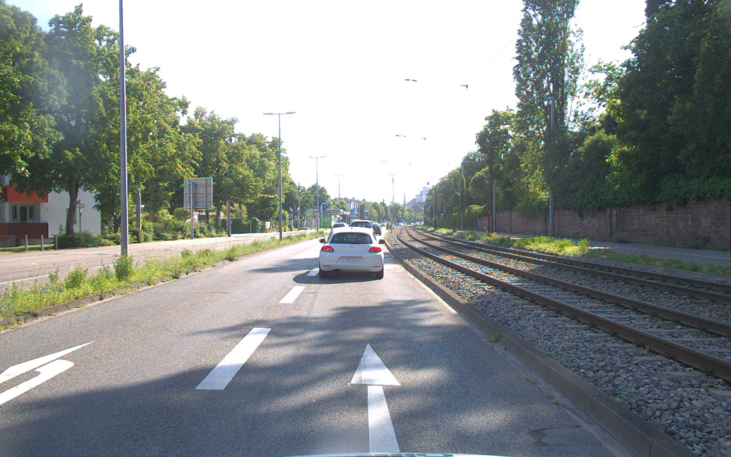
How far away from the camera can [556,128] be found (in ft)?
151

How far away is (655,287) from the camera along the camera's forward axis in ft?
39.5

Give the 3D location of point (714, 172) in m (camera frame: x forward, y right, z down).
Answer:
(25.11, 13.99, -2.04)

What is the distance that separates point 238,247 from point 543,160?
28586 millimetres

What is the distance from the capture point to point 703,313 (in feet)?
27.6

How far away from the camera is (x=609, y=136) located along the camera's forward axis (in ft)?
124

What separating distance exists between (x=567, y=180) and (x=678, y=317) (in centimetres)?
3580

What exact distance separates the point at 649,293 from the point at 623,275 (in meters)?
3.02

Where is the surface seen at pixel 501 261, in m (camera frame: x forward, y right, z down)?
(19.64, 4.17, 1.13)

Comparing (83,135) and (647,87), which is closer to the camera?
(647,87)

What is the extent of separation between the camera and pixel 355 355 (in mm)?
6763

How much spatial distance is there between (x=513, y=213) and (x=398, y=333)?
58.2 metres

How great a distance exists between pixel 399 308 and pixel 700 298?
16.7 ft

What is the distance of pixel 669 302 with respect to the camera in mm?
9283

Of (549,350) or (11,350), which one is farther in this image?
(11,350)

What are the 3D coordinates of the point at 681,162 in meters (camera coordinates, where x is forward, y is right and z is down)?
(27.67, 13.95, -2.68)

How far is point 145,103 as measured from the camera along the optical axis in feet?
133

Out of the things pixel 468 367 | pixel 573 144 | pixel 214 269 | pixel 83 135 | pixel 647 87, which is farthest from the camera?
pixel 573 144

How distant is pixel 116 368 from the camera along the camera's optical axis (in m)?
6.24

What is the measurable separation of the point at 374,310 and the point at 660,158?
23.5 meters

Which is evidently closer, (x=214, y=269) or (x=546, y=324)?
(x=546, y=324)

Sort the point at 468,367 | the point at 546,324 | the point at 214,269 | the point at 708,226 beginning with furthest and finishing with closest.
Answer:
the point at 708,226 → the point at 214,269 → the point at 546,324 → the point at 468,367

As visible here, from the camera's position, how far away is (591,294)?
11.9 meters
